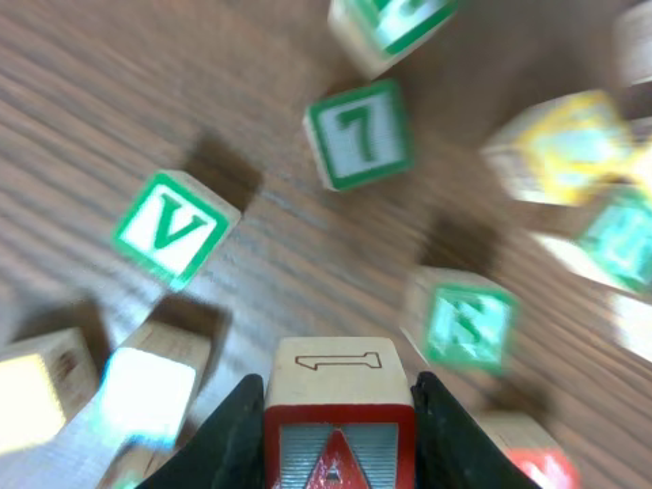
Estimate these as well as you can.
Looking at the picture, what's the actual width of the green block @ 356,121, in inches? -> approximately 1.3 in
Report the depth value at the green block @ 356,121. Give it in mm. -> approximately 146 mm
